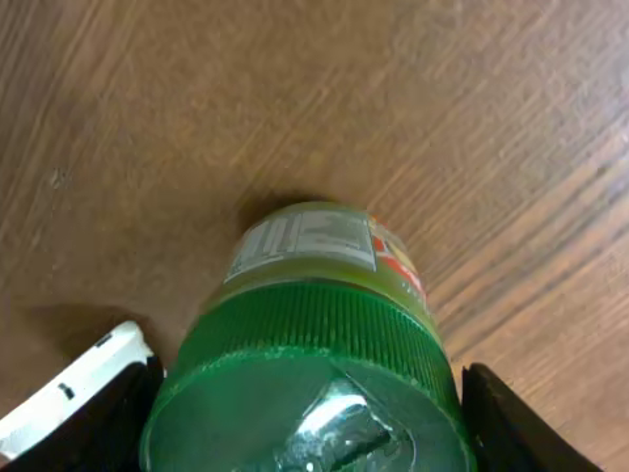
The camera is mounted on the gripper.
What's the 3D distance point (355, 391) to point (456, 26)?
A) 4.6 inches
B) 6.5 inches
A
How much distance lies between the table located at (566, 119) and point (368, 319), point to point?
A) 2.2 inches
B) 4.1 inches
B
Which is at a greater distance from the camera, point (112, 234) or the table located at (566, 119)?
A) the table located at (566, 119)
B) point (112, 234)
B
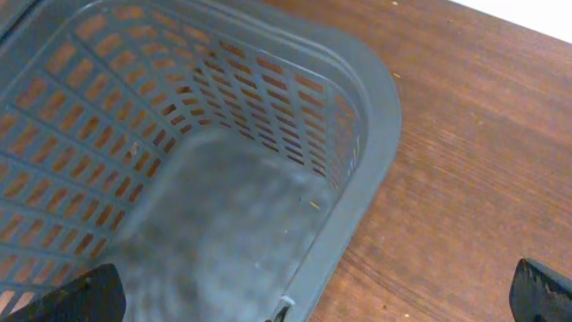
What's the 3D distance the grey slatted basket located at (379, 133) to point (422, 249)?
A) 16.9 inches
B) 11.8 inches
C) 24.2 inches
B
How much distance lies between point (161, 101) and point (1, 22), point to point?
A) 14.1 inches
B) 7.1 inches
B
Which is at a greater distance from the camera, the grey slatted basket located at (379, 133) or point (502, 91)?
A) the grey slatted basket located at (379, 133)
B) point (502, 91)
B
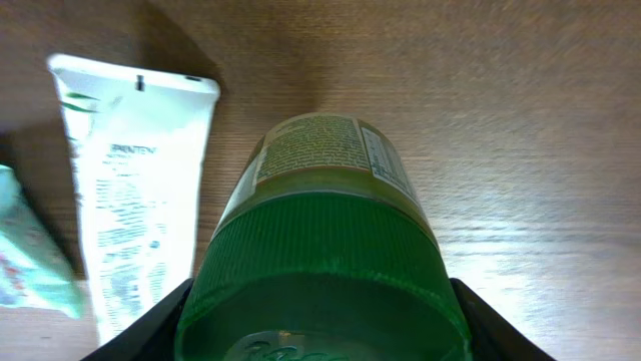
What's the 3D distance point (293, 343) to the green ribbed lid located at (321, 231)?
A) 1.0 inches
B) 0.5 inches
A
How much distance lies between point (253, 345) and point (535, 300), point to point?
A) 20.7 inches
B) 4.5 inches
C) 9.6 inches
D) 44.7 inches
C
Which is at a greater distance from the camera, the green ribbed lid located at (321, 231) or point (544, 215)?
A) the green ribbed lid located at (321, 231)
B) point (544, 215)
B
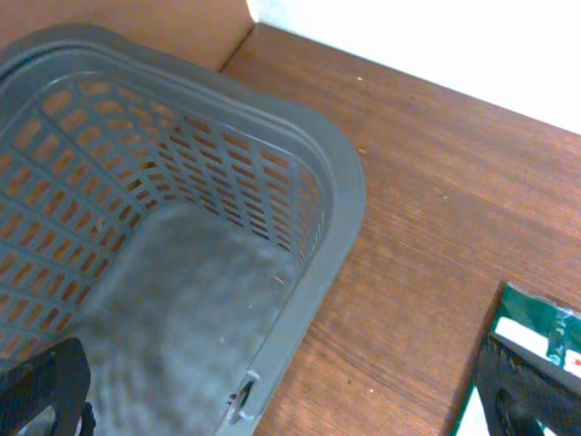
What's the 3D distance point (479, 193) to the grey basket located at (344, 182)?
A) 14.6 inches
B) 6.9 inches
A
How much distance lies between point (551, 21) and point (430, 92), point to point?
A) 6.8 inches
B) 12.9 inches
A
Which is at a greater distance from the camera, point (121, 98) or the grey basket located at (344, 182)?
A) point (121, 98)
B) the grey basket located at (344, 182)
A
